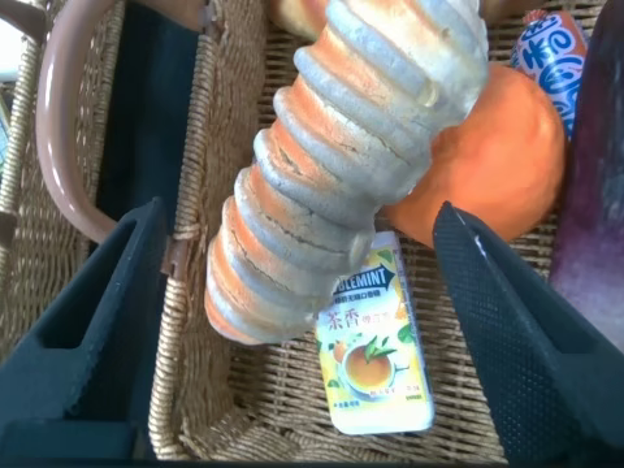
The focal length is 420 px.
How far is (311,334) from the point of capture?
0.226 metres

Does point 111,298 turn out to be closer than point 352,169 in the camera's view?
Yes

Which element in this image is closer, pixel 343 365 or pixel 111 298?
pixel 111 298

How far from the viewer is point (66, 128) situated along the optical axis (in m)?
0.132

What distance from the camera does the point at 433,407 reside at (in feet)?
0.556

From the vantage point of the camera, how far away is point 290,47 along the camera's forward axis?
0.777ft

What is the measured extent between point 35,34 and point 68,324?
0.620 ft

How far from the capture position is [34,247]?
8.75 inches

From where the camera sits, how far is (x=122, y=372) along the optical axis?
0.084m

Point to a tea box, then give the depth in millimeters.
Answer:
(375, 338), 173 millimeters

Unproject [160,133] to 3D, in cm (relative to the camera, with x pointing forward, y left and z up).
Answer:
(26.8, 9.9, 6.6)

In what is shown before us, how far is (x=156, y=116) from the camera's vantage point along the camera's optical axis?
0.886 ft

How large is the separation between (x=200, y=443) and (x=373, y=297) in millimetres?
99

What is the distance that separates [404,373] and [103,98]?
250mm

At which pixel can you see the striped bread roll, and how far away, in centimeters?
[342,169], 12.9 centimeters

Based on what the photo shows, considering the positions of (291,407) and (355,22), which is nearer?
(355,22)

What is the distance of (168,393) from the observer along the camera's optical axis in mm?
174

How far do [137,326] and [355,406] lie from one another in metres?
0.110

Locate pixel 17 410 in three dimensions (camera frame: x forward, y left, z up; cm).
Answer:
(6.2, 4.7, -2.8)
